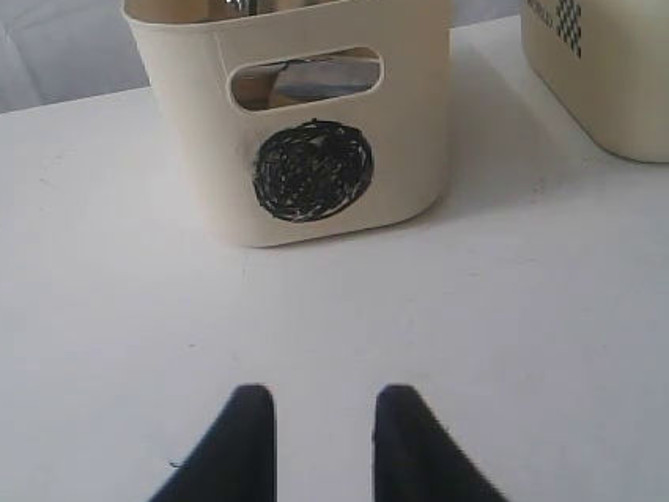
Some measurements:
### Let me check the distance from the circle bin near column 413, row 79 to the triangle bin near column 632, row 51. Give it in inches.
approximately 5.5 in

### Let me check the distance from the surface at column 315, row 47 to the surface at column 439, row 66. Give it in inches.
approximately 3.3 in

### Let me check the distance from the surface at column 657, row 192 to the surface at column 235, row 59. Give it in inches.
approximately 10.7 in

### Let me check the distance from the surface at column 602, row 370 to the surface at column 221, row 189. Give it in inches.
approximately 9.2 in

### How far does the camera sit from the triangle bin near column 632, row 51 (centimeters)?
approximately 47.4 cm

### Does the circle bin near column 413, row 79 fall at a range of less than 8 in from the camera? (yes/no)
no

